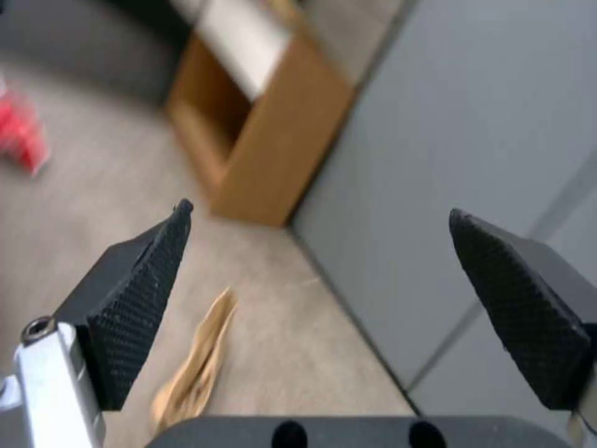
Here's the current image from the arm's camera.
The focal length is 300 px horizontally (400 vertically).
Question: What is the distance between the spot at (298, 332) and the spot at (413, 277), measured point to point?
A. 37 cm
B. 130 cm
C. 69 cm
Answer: A

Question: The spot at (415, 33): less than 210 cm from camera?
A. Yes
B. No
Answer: A

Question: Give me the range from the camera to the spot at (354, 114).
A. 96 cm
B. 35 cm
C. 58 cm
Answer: A

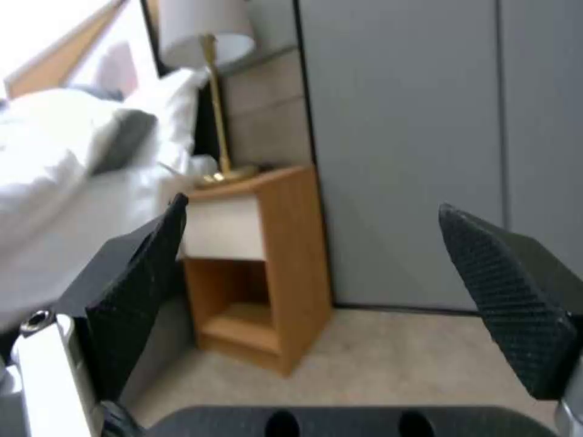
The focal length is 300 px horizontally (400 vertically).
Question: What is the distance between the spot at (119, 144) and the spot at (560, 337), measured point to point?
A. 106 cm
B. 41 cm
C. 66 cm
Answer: A

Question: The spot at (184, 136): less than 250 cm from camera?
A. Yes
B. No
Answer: A

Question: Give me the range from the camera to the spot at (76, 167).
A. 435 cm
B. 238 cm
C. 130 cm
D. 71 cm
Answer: D

